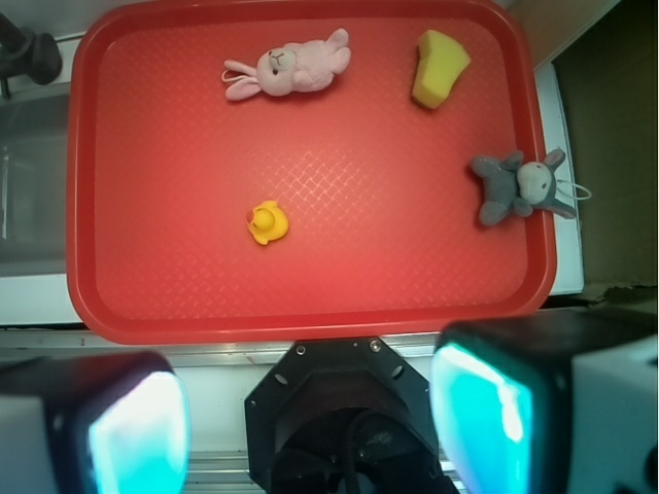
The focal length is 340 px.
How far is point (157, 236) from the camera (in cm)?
28.3
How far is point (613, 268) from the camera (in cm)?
27.4
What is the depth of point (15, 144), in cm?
28.9
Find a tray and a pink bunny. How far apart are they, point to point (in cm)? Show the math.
Tray: pixel (385, 252), depth ≈ 28.7 cm
Pink bunny: pixel (303, 67), depth ≈ 26.4 cm
Gap across the image ≈ 16.2 cm
Depth gap = 28.7 − 26.4 = 2.3 cm
Distance = √(gap across the image² + depth gap²) = √(16.2² + 2.3²) = 16.4 cm
